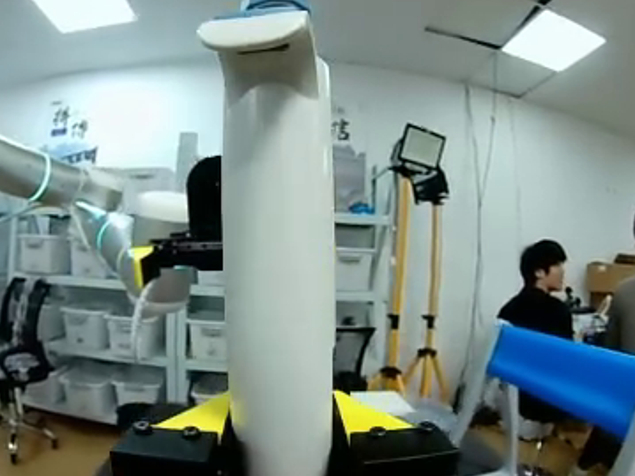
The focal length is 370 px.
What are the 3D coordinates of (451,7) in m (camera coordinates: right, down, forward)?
(0.837, -1.396, 1.851)

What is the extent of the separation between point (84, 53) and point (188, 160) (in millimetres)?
1489

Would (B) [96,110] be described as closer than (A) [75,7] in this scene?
No

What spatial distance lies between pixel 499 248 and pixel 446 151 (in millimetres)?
850

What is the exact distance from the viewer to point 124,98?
8.108 feet

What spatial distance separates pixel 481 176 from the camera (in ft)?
8.866

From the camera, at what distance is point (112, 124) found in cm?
244.4

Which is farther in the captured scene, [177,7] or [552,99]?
[552,99]

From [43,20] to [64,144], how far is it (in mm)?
1033

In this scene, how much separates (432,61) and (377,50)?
43.6 centimetres

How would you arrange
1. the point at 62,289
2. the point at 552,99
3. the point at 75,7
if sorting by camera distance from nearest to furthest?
the point at 75,7
the point at 62,289
the point at 552,99

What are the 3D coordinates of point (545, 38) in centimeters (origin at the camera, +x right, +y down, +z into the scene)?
(153.3, -133.8, 187.6)

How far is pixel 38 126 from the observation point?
236.8 centimetres

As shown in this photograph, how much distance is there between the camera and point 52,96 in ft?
7.871

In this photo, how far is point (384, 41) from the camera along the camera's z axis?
2320mm

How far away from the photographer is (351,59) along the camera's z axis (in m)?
2.595

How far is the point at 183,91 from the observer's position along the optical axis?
99.26 inches

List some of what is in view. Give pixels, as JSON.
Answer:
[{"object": "pipette", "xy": [276, 291]}]
